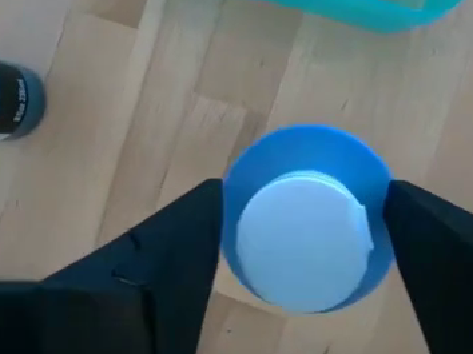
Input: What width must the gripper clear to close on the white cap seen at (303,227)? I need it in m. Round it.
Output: 0.03
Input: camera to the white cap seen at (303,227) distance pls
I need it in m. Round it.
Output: 0.09
